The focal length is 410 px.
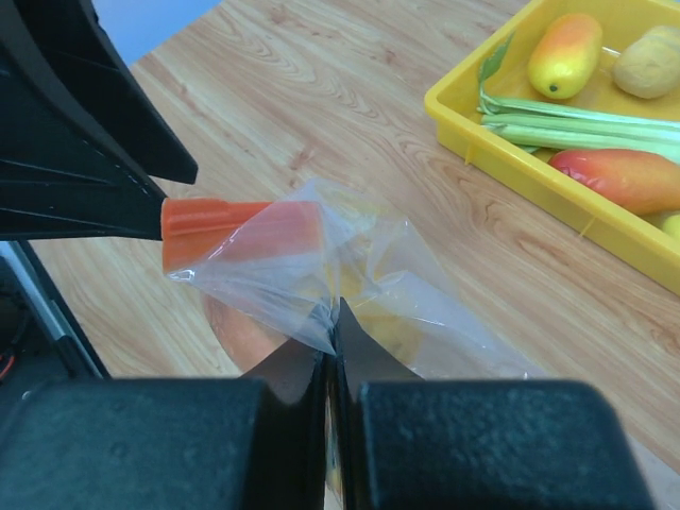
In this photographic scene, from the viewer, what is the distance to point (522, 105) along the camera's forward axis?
41.4cm

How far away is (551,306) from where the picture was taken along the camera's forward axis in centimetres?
34.7

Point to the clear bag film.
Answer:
[319, 283]

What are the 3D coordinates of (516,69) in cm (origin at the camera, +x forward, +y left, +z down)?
(44.9, -20.0, -20.2)

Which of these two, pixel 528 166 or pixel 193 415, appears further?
pixel 528 166

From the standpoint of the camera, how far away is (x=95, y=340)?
1.304 feet

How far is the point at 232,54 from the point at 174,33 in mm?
124

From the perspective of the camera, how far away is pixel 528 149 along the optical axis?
15.82 inches

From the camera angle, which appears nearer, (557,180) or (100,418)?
(100,418)

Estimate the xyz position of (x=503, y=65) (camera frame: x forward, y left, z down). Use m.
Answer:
(0.433, -0.178, -0.200)

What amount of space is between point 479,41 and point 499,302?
333 mm

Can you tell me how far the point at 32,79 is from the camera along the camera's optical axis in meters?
0.121

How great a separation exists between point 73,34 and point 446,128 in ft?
1.052

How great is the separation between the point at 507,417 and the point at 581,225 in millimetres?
384

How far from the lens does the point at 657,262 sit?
32.0 centimetres

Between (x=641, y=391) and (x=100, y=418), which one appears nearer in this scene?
(x=100, y=418)

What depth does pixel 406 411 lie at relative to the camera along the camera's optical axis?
0.032 meters

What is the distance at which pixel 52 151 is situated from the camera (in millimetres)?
139
